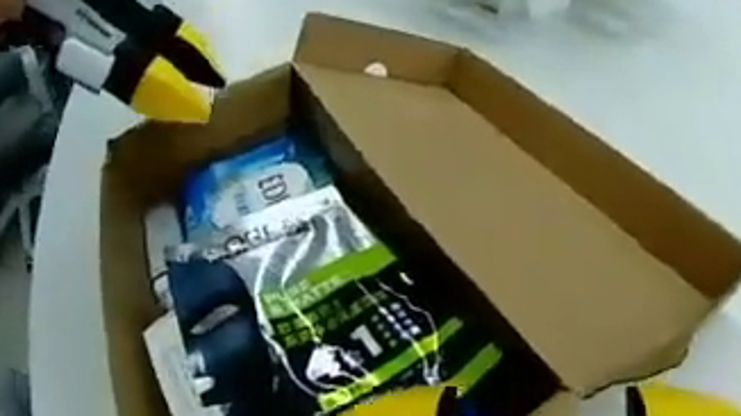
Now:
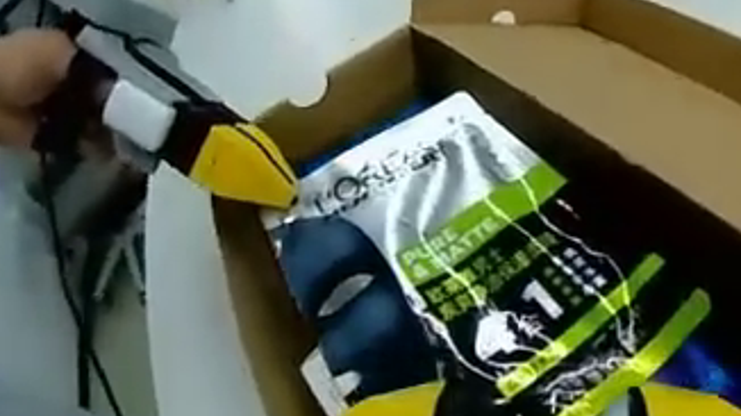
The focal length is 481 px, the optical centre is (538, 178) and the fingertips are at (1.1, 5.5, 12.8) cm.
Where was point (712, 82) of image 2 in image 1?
[547, 161]
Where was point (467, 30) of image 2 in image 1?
[338, 78]
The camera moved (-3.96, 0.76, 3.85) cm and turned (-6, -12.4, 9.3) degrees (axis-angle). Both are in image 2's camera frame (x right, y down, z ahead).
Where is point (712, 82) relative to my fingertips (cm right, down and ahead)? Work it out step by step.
Same point in image 1: (547, 161)
Lens distortion: too large to triangulate
Depth ~ 29.5 cm
Right of the camera ~ 11.3 cm
Down from the camera ~ -6.2 cm
From the fingertips = (right, down, depth) - fingertips = (11.3, -6.2, 29.5) - (1.1, 5.5, 12.8) = (10.2, -11.7, 16.7) cm
Between the fingers? no
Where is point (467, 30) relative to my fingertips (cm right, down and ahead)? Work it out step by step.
Same point in image 1: (338, 78)
Lens distortion: too large to triangulate
Depth ~ 29.4 cm
Right of the camera ~ -4.6 cm
Down from the camera ~ -9.4 cm
From the fingertips = (right, down, depth) - fingertips = (-4.6, -9.4, 29.4) - (1.1, 5.5, 12.8) = (-5.7, -14.9, 16.6) cm
Between the fingers? no
